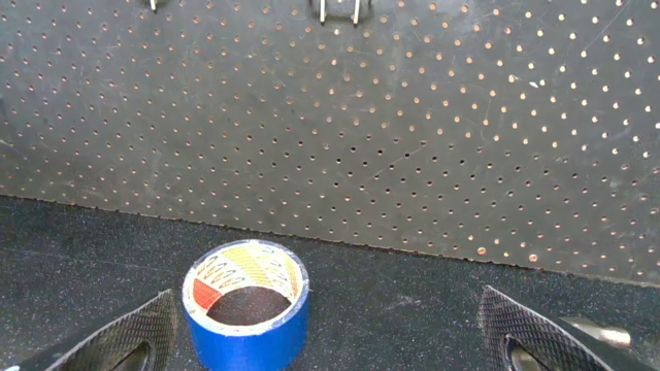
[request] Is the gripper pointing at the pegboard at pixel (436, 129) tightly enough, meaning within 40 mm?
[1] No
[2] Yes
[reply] 1
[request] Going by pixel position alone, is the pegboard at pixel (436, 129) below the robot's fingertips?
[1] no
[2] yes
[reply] 1
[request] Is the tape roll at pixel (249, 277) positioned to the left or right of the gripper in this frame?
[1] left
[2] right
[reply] 1
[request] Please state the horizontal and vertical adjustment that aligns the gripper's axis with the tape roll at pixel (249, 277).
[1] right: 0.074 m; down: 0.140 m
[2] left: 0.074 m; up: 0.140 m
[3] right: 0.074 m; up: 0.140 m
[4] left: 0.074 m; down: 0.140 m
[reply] 4
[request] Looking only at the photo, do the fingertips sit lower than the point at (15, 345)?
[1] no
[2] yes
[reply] 1
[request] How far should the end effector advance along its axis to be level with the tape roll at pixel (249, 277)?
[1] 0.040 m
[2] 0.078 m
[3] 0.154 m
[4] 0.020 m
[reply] 3
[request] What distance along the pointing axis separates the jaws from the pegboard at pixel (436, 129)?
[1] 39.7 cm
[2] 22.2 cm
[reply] 2
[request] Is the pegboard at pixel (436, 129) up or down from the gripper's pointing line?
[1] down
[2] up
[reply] 1
